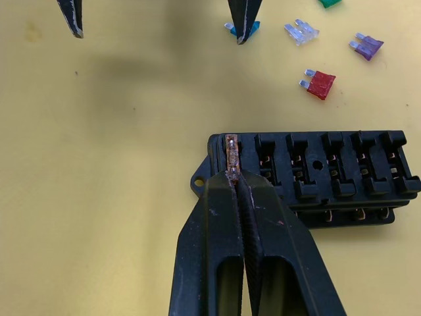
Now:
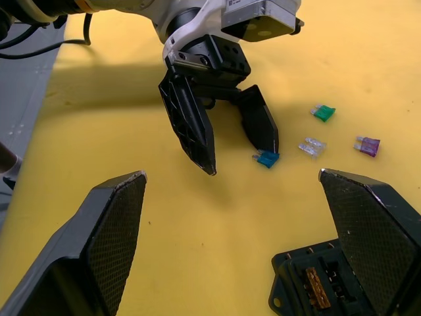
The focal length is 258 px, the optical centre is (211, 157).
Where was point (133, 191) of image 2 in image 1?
on the gripper
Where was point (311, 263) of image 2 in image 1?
[246, 139]
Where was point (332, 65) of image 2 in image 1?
out of view
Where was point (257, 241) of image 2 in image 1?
[199, 116]
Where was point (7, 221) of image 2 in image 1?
out of view
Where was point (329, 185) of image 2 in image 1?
on the gripper
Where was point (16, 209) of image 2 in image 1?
out of view
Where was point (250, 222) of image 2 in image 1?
[197, 95]
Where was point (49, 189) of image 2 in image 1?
out of view
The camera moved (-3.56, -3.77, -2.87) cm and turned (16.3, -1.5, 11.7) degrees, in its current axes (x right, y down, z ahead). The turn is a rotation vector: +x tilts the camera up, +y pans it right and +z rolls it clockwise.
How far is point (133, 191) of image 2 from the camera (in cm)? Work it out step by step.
Same point in image 1: it moves with the camera, so can't triangulate
Depth ≈ 9.0 cm
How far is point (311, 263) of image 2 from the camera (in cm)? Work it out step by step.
Same point in image 1: (246, 139)
Lens distortion: small
With the camera's turn undone = (246, 139) rotated by (-16.3, 1.5, -11.7) degrees = (257, 205)
Parallax in y = 205 - 263 = -58 px
Pixels from centre = 205 - 157 = 48 px
Depth = (focal length × move down - pixels from centre × move ahead) / parallax = (258 × (-3.77) - 48 × (-2.87)) / (-58) = (-972.66 - (-137.76)) / (-58) = -834.9 / (-58) = 14.4 cm
